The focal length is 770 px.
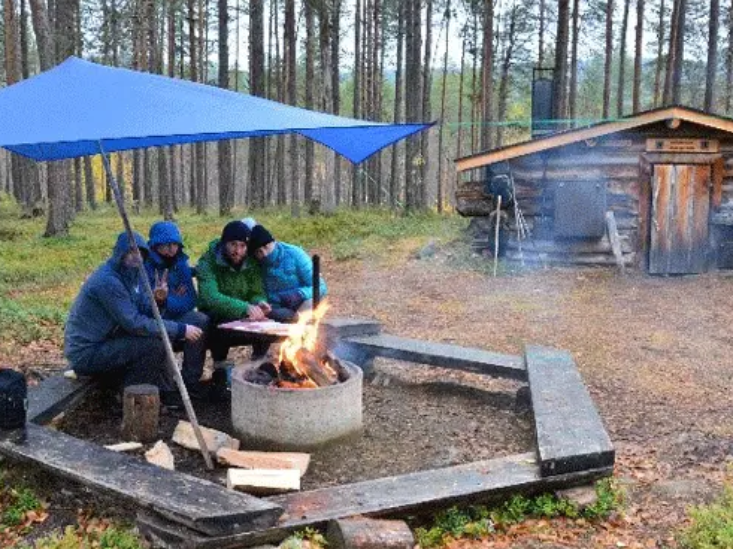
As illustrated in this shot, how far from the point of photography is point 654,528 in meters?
4.60

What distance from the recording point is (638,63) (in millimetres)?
24827

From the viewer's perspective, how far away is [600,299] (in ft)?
43.3

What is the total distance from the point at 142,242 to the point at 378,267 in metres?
10.1

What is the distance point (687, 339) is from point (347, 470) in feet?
21.6

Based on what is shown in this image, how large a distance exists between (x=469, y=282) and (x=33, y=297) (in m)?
7.61

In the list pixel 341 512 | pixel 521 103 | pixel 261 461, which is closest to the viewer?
pixel 341 512

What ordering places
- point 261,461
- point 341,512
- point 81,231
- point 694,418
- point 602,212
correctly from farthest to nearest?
point 81,231 > point 602,212 > point 694,418 > point 261,461 > point 341,512

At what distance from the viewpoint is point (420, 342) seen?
778cm

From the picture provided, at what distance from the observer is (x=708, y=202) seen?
52.1ft

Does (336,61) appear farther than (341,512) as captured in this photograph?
Yes

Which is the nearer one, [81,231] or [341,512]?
[341,512]

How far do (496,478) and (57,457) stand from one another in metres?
2.75

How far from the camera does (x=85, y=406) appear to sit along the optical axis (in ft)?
21.1

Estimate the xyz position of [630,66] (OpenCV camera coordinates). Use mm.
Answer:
(17259, -13559, 50191)

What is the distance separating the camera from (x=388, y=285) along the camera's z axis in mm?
14162

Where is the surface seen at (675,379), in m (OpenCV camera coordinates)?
(3.34, 1.14, 8.16)

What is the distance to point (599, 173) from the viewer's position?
1639cm

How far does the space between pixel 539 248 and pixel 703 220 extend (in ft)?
11.1

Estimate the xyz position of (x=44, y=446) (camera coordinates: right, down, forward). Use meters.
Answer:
(-2.09, 1.12, 4.97)

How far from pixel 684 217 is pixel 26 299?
41.2 ft

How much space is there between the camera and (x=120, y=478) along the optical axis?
14.6 feet
